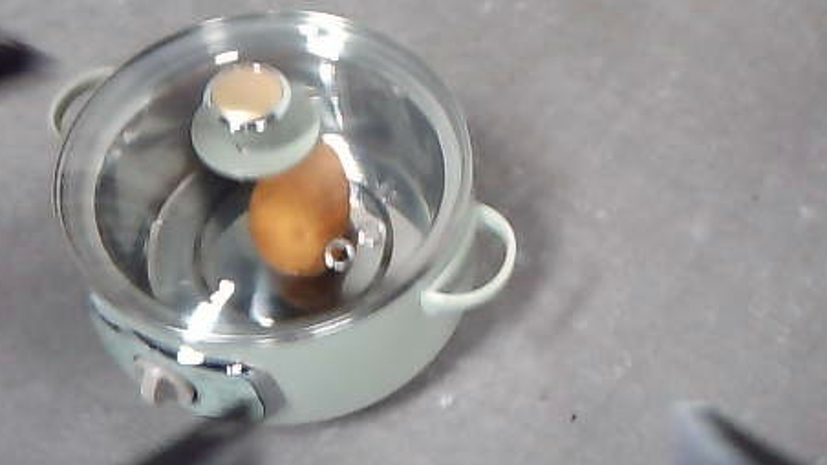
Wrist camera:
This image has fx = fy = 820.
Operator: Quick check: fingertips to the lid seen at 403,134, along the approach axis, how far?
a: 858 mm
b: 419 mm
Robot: b: 419 mm
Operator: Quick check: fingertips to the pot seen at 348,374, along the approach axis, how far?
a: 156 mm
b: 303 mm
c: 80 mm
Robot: b: 303 mm
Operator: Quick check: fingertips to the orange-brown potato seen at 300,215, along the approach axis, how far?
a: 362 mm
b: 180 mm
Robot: a: 362 mm
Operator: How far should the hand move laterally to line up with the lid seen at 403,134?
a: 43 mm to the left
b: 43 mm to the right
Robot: a: 43 mm to the left
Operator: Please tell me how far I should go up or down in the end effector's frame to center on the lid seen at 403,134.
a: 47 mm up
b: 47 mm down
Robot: b: 47 mm down
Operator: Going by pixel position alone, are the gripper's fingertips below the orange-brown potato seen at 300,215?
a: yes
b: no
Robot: a: yes
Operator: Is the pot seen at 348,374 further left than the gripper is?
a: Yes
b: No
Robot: a: Yes
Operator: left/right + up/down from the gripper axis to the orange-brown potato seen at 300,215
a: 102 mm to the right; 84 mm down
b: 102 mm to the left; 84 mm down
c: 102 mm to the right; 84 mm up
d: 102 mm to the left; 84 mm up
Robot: b: 102 mm to the left; 84 mm down
